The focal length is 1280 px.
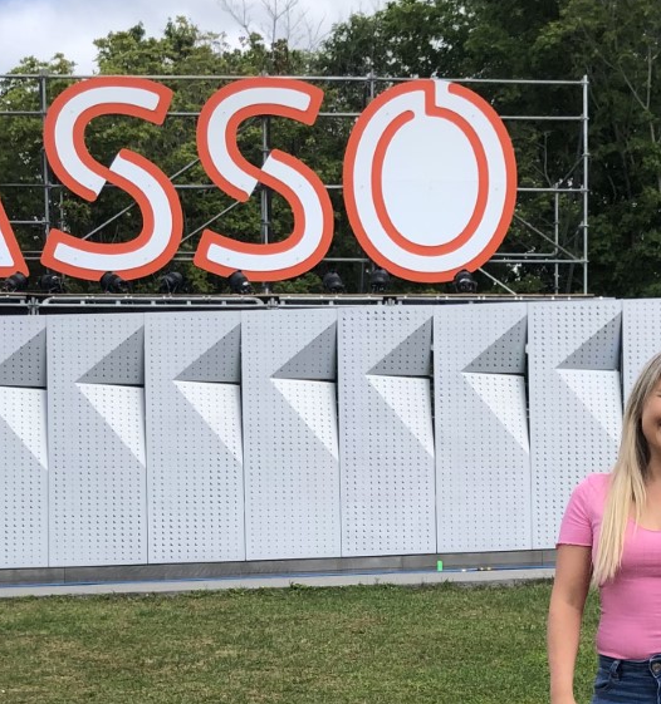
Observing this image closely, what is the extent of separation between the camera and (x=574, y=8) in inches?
1237

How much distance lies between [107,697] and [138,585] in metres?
4.67

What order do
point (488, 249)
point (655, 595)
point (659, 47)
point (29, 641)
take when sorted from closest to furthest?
point (655, 595) → point (29, 641) → point (488, 249) → point (659, 47)

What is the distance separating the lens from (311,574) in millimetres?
12288

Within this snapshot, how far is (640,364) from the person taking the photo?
1290 centimetres

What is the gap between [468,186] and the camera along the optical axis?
1631 cm

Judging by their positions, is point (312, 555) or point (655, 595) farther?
point (312, 555)

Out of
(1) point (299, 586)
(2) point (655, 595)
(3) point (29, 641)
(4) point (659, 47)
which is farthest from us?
(4) point (659, 47)

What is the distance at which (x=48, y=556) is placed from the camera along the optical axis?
40.1 feet

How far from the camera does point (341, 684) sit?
742cm

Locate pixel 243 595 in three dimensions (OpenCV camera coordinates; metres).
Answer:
(-0.77, 2.15, 11.11)

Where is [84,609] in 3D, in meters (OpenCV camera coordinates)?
(-2.07, 2.17, 10.57)

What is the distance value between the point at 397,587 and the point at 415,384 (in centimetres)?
230

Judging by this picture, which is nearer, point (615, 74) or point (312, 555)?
point (312, 555)

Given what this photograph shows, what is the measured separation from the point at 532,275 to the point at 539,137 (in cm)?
334

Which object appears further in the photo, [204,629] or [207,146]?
[207,146]

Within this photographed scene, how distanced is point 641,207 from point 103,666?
25.5 metres

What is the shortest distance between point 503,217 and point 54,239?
5569 mm

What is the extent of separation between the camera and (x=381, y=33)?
121 feet

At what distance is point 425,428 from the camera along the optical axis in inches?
495

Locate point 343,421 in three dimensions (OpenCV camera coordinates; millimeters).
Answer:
(129, 688, 12532)

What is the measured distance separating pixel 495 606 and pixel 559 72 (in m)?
25.0

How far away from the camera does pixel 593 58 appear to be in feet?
105
